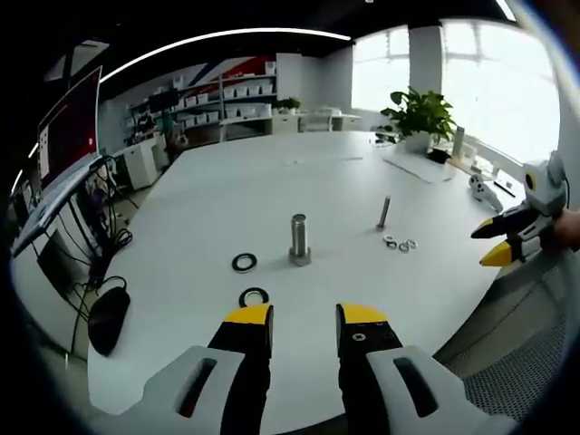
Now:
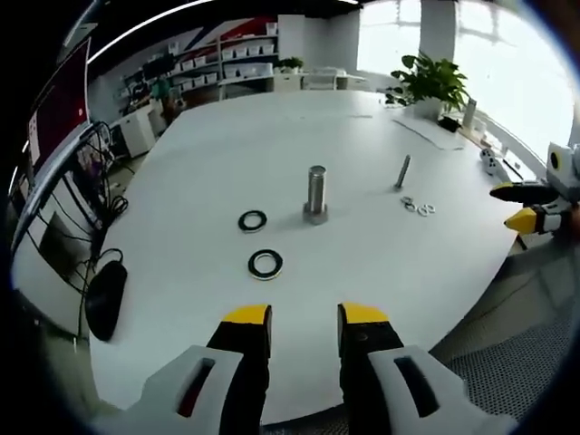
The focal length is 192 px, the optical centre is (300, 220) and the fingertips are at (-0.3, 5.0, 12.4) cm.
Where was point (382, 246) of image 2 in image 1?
[363, 283]
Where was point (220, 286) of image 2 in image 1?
[213, 318]
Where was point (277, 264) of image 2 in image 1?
[264, 300]
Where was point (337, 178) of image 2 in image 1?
[324, 222]
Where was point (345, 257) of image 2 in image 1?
[327, 294]
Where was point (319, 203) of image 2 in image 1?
[302, 247]
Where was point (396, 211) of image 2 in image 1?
[379, 250]
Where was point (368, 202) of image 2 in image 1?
[351, 243]
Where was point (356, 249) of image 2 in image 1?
[338, 287]
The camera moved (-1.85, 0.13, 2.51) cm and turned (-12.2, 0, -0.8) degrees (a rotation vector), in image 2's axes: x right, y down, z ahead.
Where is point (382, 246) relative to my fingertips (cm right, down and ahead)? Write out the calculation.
Match in image 1: (363, 283)
Lens distortion: too large to triangulate
Estimated depth ~ 20.8 cm
Right of the camera ~ 9.5 cm
Down from the camera ~ 3.1 cm
From the fingertips = (right, down, depth) - fingertips = (9.5, 3.1, 20.8) - (-0.3, 5.0, 12.4) = (9.8, -1.9, 8.4) cm
Would closing now pinch that exact spot? no
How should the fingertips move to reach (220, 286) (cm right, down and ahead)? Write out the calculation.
Match in image 1: (213, 318)
Lens distortion: too large to triangulate
Estimated depth ~ 17.5 cm
Right of the camera ~ -8.2 cm
Down from the camera ~ 6.8 cm
From the fingertips = (right, down, depth) - fingertips = (-8.2, 6.8, 17.5) - (-0.3, 5.0, 12.4) = (-7.9, 1.8, 5.1) cm
Would closing now pinch that exact spot? no
